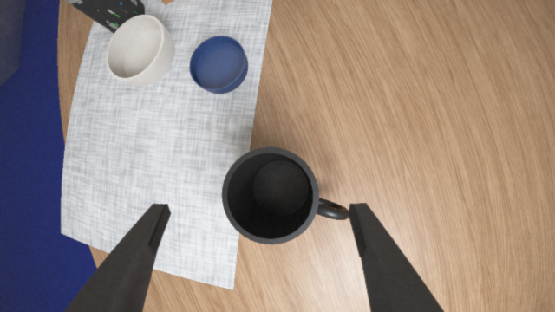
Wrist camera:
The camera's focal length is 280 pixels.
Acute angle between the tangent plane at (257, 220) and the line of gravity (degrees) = 2
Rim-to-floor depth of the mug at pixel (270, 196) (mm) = 94
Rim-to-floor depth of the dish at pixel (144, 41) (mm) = 37
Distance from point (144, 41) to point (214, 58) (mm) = 123
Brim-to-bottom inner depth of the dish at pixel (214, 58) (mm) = 18
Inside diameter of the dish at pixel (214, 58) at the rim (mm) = 68
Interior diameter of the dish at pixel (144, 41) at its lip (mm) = 89
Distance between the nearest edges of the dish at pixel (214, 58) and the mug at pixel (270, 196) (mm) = 92
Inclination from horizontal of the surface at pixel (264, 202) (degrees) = 1
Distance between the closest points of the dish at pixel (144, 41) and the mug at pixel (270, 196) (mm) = 174
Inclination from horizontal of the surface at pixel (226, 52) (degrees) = 0
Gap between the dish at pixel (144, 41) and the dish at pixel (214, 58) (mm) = 37
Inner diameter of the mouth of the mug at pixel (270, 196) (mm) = 72
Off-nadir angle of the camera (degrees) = 7
